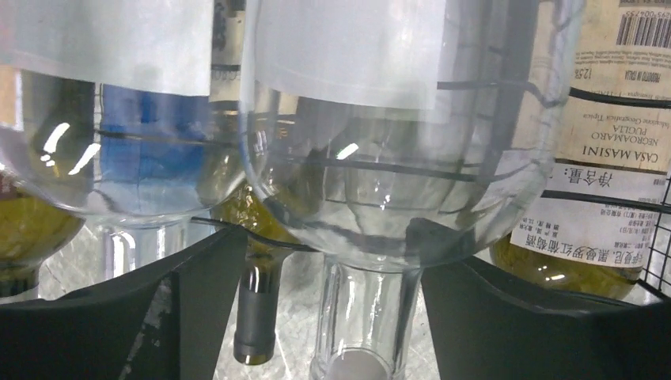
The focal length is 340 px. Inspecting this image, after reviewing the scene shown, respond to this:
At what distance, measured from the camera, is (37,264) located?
164 mm

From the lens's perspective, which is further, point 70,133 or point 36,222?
point 36,222

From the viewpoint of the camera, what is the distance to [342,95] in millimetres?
93

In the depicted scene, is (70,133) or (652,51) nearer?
(70,133)

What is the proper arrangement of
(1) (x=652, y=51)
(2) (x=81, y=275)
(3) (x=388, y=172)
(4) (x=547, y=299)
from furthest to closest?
1. (2) (x=81, y=275)
2. (1) (x=652, y=51)
3. (3) (x=388, y=172)
4. (4) (x=547, y=299)

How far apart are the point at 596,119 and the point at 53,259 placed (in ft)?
1.563

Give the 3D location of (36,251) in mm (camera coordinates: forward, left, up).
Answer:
(158, 142, -29)

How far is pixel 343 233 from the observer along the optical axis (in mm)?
95

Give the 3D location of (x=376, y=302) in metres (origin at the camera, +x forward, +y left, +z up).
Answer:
(0.107, -0.011, -0.036)

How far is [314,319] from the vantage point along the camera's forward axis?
0.967 ft

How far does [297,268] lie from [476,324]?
22.7cm

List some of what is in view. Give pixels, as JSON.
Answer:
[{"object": "clear glass wine bottle", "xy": [372, 142]}]

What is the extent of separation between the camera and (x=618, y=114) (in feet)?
0.498

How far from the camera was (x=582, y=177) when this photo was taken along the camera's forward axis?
0.159m

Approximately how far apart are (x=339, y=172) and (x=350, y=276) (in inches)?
1.29

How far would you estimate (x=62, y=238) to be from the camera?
16.6 cm

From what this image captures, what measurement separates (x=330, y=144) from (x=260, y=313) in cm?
17.8

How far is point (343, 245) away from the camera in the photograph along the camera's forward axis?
9.7 cm
